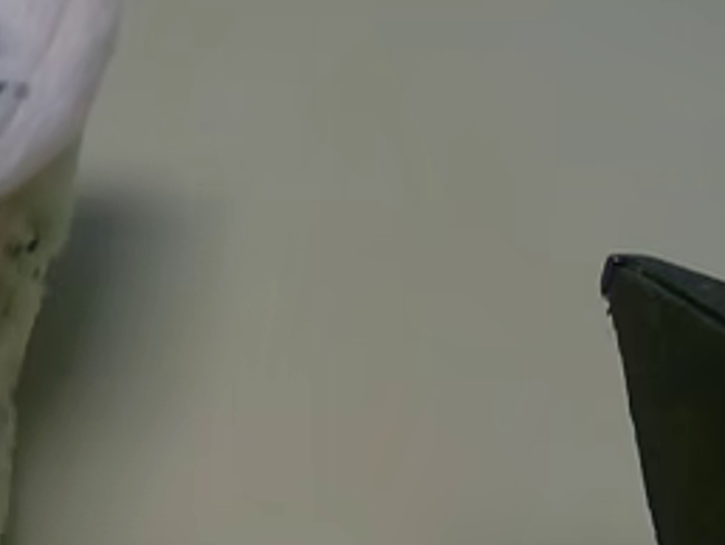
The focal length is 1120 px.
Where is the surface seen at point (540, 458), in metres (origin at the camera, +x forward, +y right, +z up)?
(0.200, 0.029, -0.031)

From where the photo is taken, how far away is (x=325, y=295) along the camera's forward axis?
23.4 centimetres

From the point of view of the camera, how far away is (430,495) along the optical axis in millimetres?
192

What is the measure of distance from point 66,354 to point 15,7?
7.4 cm

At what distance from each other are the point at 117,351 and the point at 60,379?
13 millimetres

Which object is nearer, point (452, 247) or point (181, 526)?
point (181, 526)

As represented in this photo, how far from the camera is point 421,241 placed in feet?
0.821

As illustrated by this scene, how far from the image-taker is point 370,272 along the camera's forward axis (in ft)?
0.788

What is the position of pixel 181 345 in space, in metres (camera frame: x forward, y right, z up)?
(0.220, -0.036, -0.015)

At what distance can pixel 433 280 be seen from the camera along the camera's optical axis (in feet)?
0.781

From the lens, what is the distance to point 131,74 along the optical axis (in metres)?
0.311

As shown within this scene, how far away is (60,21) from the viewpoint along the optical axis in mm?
172

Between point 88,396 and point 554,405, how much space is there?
8.5 cm

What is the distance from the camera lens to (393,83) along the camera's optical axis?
0.310 m

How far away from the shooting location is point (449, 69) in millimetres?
316

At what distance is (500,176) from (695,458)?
16.8 cm

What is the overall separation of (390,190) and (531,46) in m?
0.088

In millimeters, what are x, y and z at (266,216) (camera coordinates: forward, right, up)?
(256, -22, 13)

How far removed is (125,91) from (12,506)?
0.482ft
